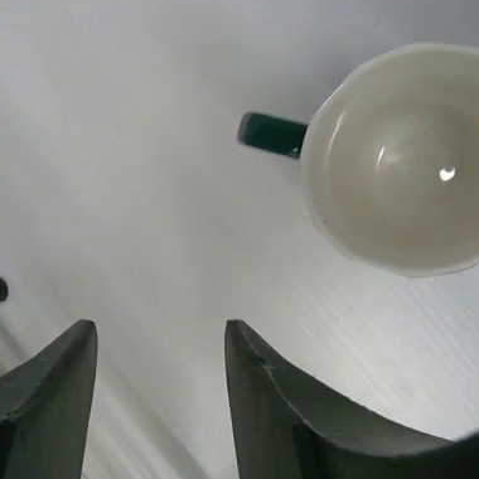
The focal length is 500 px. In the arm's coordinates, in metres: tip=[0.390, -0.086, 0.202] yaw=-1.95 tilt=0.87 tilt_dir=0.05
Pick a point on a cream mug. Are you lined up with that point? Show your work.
Cream mug: pixel (430, 160)
Spot straight below the gripper: (292, 265)
Error right in the picture ≈ 0.075 m
Error up in the picture ≈ 0.062 m
Picture right, in the arm's axes = (cos(yaw), sin(yaw)) = (cos(-1.95), sin(-1.95)) = (-0.370, -0.929)
Picture up, in the arm's axes = (-sin(yaw), cos(yaw)) = (0.929, -0.370)
Move = error right * picture right + error up * picture up = 0.075 * (-0.370, -0.929) + 0.062 * (0.929, -0.370) = (0.030, -0.093) m
New position = tip + move = (0.390, -0.086) + (0.030, -0.093) = (0.420, -0.179) m
Length of the move = sqrt(0.030^2 + (-0.093)^2) = 0.098 m
Lined up (within 0.02 m)? 0.098 >= 0.02, so no
